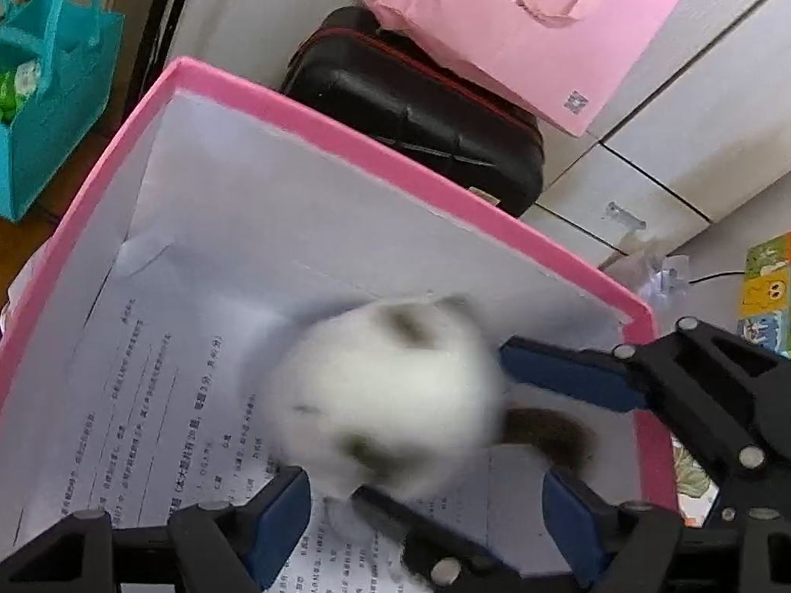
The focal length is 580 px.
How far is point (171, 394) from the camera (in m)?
0.207
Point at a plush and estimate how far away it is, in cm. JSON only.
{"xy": [383, 394], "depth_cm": 18.2}
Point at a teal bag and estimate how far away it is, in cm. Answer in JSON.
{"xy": [16, 117], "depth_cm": 50.2}
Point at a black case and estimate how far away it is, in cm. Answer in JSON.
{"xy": [415, 109], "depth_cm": 63.7}
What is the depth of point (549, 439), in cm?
24.9
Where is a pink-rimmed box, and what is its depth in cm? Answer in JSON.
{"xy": [300, 217], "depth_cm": 19.8}
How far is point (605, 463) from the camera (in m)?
0.219
